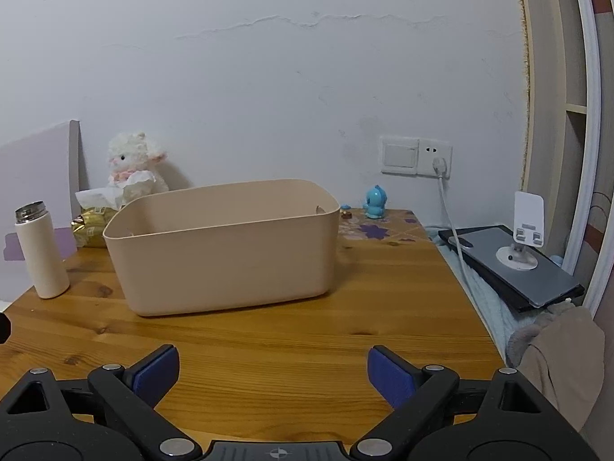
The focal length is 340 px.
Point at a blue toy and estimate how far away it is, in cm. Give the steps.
Position in the image: (375, 199)
Edge pixels: (371, 218), (378, 185)
Size in pixels = √((378 - 371)² + (218 - 185)²) = 34 px
Real size ≈ 7.1 cm
Depth = focal length × real size / size in pixels = 340 × 7.1 / 34 = 71.0 cm
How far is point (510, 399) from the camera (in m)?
0.073
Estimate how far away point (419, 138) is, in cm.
65.8
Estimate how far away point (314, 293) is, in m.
0.410
